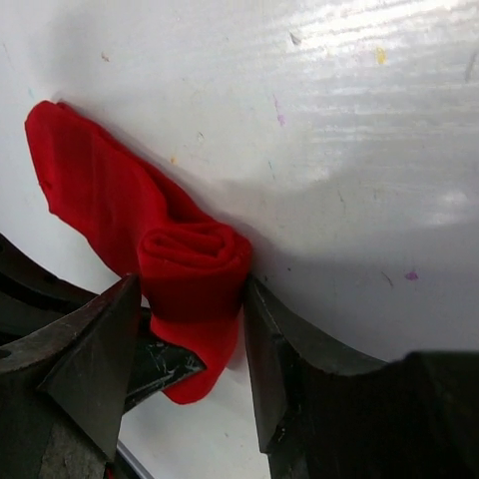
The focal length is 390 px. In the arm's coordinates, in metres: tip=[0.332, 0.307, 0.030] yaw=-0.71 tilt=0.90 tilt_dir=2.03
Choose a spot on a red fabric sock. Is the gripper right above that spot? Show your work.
Red fabric sock: pixel (140, 222)
Spot straight below the gripper: (190, 286)
Gap right in the image ≈ -0.040 m
Gap up in the image ≈ 0.009 m
Image right, in the arm's axes = (cos(yaw), sin(yaw)) = (cos(-0.71), sin(-0.71)) = (0.758, -0.652)
Image up, in the arm's axes = (-sin(yaw), cos(yaw)) = (0.652, 0.758)
Move = gap right · image right + gap up · image up = -0.040 · (0.758, -0.652) + 0.009 · (0.652, 0.758) = (-0.024, 0.033) m
New position = tip + move = (0.332, 0.307) + (-0.024, 0.033) = (0.308, 0.340) m
Distance to move = √((-0.024)² + 0.033²) = 0.041 m
Lined up (within 0.02 m)? 0.041 ≥ 0.02, so no
